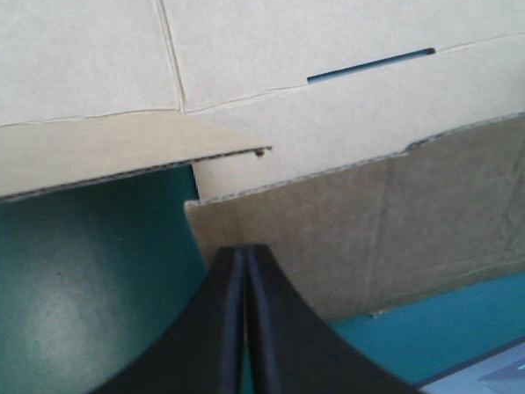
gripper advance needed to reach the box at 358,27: 9.7 centimeters
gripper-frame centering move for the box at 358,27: 5.1 centimeters to the right, 6.0 centimeters up
